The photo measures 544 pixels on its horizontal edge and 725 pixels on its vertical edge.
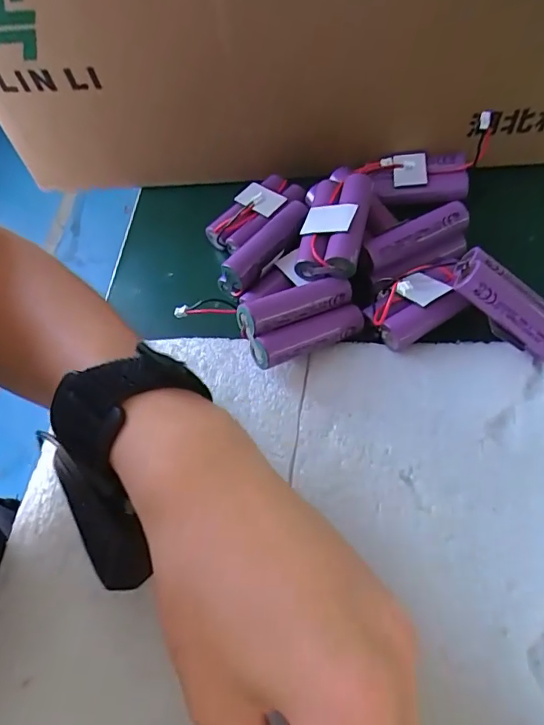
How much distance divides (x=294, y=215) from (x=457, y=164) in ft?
0.384

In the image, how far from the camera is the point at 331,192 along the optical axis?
1.016 ft

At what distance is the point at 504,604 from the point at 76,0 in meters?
0.419

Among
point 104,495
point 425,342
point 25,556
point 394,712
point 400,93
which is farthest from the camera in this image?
point 400,93

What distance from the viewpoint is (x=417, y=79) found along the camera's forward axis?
30.1 centimetres

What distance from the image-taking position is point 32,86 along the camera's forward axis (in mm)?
310

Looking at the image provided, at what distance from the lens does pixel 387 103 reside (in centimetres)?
32.3

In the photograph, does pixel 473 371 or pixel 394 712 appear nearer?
pixel 394 712

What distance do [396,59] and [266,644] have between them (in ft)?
0.915

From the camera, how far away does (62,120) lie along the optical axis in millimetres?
329

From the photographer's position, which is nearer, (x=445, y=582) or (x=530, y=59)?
(x=445, y=582)

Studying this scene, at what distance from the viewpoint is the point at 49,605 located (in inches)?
8.74

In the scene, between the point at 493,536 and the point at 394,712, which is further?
the point at 493,536

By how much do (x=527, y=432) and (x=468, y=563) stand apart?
6.8cm

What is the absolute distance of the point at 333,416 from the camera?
0.828 feet

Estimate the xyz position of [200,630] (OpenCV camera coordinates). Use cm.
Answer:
(-2.1, 7.7, 14.2)

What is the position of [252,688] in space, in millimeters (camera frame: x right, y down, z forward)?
(-5, 89, 136)

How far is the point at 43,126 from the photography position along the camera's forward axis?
335 mm

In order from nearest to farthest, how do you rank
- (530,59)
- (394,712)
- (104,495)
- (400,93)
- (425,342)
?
1. (394,712)
2. (104,495)
3. (425,342)
4. (400,93)
5. (530,59)

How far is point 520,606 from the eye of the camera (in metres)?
0.203

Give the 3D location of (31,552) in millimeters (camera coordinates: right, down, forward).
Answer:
(-115, 91, 237)

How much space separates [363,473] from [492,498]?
5.8 cm

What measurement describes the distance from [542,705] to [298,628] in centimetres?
12.0
